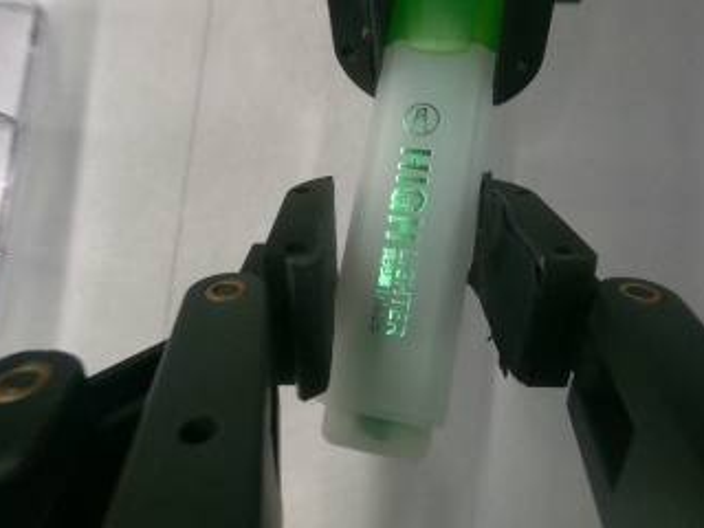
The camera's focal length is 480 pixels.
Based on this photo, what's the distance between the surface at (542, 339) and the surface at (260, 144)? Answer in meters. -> around 0.101 meters
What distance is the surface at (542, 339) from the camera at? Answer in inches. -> around 2.8 inches
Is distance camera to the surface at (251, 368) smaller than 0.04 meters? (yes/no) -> no
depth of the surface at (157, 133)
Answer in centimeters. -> around 15.0 centimeters
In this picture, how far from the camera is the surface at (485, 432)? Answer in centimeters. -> around 12.1 centimeters
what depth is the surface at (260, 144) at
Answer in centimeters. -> around 14.2 centimeters
